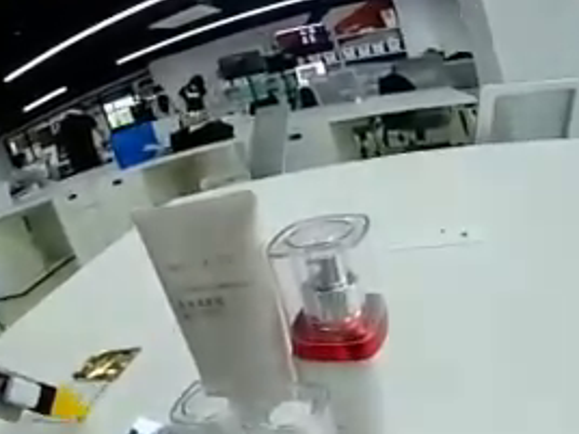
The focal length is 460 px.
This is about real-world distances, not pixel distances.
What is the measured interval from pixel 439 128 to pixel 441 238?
10.152 ft

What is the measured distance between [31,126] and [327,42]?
12.588 ft

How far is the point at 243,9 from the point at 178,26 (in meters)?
0.868

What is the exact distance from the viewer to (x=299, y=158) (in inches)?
97.42

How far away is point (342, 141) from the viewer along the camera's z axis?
2.857m

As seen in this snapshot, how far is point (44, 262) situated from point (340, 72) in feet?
10.141

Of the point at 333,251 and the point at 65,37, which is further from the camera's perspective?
the point at 65,37

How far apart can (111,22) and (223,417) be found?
5621 millimetres

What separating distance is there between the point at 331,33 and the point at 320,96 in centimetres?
182.0

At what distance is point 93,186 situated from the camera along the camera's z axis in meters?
2.813

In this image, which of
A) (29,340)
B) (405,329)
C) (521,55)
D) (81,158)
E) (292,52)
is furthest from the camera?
(292,52)

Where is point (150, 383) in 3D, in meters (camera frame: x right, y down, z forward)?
(-0.134, 0.159, 0.405)

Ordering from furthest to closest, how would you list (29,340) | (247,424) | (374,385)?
(29,340)
(374,385)
(247,424)

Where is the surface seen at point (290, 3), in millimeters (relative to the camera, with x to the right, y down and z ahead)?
(123, -2896, 5677)

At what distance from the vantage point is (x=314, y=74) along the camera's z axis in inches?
208.11

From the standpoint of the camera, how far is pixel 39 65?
4.984 m

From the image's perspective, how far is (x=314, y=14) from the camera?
5.746 metres

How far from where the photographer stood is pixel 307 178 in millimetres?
1125

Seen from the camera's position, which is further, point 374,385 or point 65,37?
point 65,37

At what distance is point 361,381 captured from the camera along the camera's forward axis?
175 millimetres

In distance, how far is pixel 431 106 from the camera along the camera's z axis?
8.027 ft

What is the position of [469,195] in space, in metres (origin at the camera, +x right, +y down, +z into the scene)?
(0.303, -0.049, 0.732)

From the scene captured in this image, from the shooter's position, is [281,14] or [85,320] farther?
[281,14]
